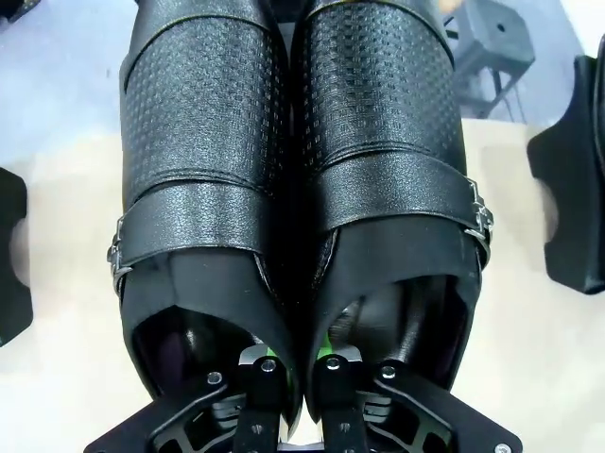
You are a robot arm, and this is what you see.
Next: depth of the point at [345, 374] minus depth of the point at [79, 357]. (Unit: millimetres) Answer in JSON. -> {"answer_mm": -192}
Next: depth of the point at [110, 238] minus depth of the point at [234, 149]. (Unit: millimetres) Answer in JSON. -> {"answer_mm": 199}
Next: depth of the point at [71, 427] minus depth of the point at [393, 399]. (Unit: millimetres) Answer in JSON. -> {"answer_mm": 191}
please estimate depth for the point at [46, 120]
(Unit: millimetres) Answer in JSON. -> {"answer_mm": 310}
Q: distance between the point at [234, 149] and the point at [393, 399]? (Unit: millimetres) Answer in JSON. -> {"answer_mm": 93}
